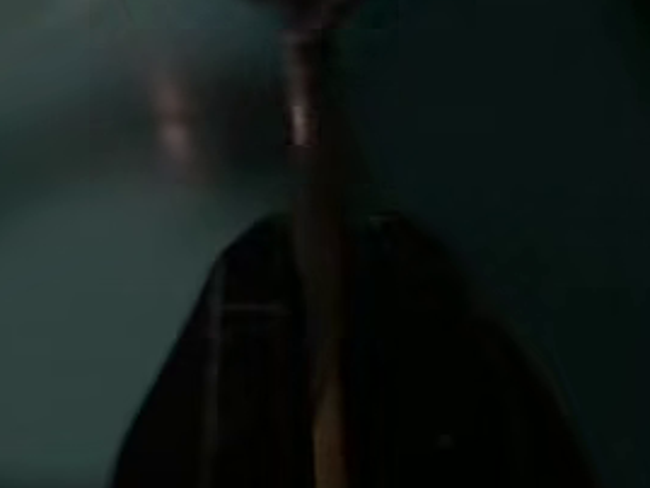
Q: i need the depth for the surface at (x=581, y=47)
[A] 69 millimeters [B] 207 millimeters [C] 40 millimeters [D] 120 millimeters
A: D
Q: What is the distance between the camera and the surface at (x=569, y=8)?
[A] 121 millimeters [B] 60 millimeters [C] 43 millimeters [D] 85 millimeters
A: A
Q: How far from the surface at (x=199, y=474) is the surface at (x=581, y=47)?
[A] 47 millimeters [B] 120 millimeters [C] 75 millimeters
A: C
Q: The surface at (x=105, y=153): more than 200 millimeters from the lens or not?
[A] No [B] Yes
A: A
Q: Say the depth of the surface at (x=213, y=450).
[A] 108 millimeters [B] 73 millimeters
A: B
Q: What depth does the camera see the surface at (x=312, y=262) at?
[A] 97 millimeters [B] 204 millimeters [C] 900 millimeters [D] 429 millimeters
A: A
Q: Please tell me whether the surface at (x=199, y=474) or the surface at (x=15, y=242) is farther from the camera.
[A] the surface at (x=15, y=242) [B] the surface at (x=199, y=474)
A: A
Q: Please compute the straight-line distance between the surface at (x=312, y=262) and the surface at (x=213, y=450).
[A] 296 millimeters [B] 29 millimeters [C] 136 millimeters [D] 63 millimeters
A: B
